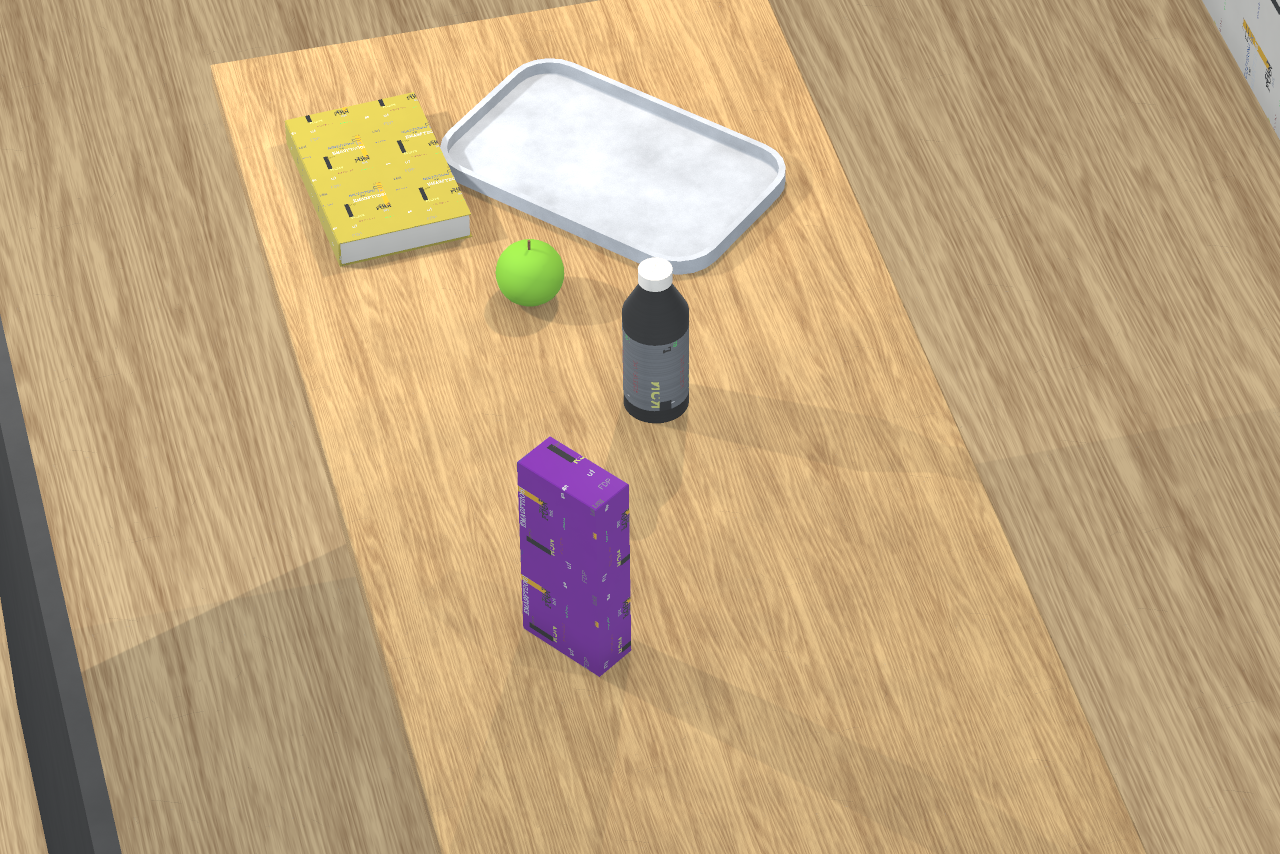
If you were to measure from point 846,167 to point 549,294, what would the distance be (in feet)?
4.937

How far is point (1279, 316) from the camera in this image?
526.4cm

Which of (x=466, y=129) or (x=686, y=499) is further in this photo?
(x=466, y=129)

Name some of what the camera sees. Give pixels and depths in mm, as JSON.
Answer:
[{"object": "bottle", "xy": [655, 346], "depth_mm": 3861}, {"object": "box", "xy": [575, 555], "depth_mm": 3628}]

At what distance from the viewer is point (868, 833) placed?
3.581 metres

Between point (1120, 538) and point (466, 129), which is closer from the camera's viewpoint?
point (466, 129)

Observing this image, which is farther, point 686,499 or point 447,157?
point 447,157

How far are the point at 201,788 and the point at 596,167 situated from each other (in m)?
0.951

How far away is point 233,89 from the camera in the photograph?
13.984 ft

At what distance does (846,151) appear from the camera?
5.487 metres

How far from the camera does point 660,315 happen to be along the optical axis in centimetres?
384.6

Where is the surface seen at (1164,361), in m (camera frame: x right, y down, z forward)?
(0.613, -0.077, 5.210)

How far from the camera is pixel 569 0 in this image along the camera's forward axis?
5.706m

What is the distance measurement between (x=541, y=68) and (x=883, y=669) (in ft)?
2.732

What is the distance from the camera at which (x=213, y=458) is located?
16.754ft

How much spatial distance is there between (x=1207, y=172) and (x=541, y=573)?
1.983 m

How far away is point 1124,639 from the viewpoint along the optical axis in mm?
4889

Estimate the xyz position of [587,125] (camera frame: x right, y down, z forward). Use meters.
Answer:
(-0.050, -0.285, 4.215)
